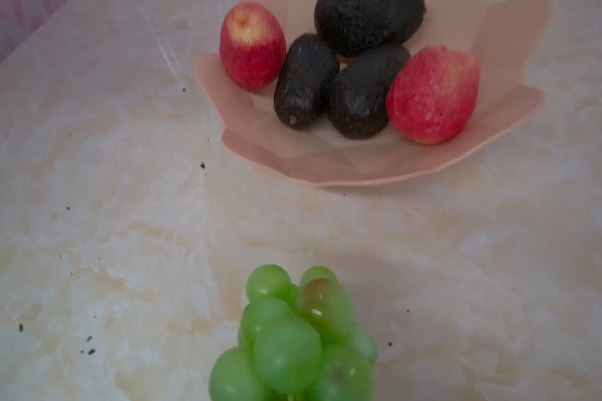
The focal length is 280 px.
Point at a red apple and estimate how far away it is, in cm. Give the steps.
Position in the image: (251, 34)
Endpoints: (220, 45), (286, 45)
Size in the image = 286 - 220 = 66 px
Real size ≈ 5.1 cm
Depth = focal length · real size / size in the image = 280 · 5.1 / 66 = 21.6 cm
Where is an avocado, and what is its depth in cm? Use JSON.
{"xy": [362, 82], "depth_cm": 20.8}
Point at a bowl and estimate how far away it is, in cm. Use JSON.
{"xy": [499, 31], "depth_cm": 20.8}
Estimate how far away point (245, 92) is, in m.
0.250
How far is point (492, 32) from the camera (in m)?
0.212
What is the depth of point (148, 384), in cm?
19.5
